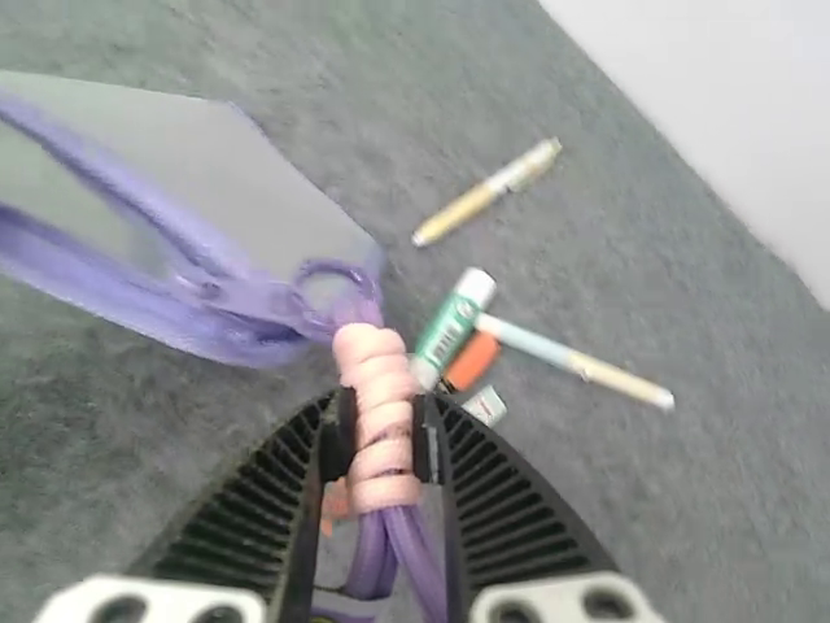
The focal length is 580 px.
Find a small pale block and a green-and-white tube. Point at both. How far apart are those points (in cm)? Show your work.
Small pale block: pixel (485, 406), depth ~ 32.2 cm
Green-and-white tube: pixel (449, 332), depth ~ 32.5 cm
Difference across the image ~ 4.5 cm
Depth difference = 32.5 - 32.2 = 0.3 cm
Total distance = sqrt(difference across the image**2 + depth difference**2) = sqrt(4.5**2 + 0.3**2) = 4.5 cm
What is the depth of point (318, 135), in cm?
36.1
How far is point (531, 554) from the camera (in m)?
0.085
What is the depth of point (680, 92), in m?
0.439
